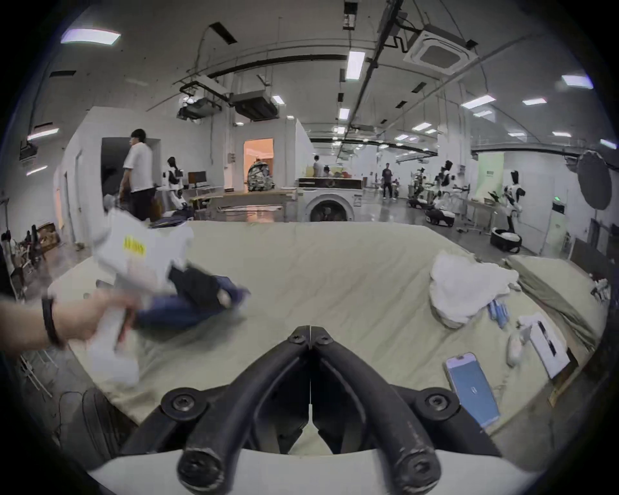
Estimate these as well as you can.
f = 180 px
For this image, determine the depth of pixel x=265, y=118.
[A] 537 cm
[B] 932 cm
[A]
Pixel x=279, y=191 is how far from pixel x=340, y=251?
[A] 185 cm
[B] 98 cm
[B]
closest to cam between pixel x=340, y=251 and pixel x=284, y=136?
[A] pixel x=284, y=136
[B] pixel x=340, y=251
[B]
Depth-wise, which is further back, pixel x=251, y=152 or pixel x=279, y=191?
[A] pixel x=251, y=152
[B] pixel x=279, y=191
[A]
